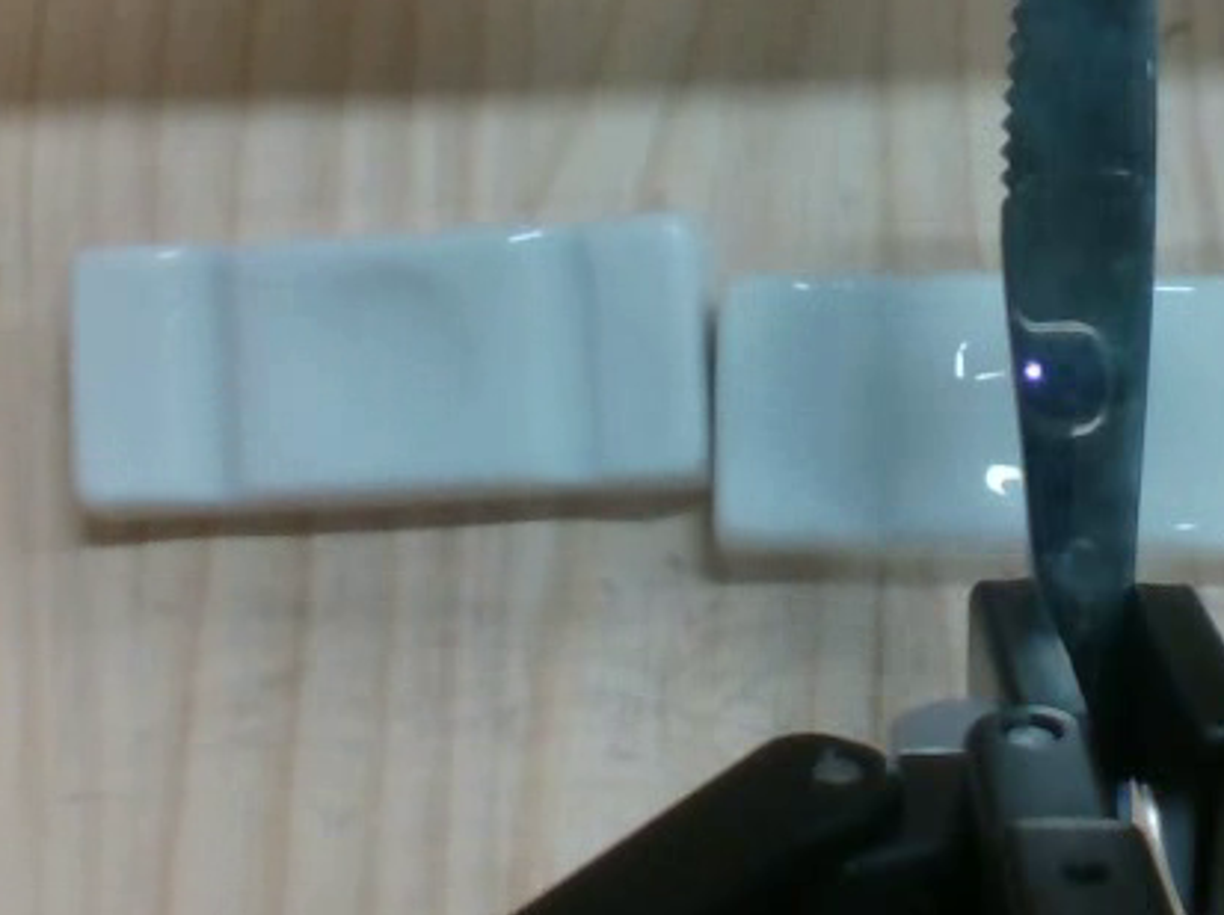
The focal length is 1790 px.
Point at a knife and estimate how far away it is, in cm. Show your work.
Position in the image: (1086, 185)
Edges: (1006, 147), (1154, 150)
Span in pixels = √((1154 - 1006)² + (150 - 147)²) = 148 px
True span ≈ 1.4 cm
Depth = focal length · true span / span in pixels = 1790 · 1.4 / 148 = 16.9 cm
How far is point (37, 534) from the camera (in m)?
0.315
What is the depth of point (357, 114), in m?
0.327
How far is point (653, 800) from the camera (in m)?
0.295
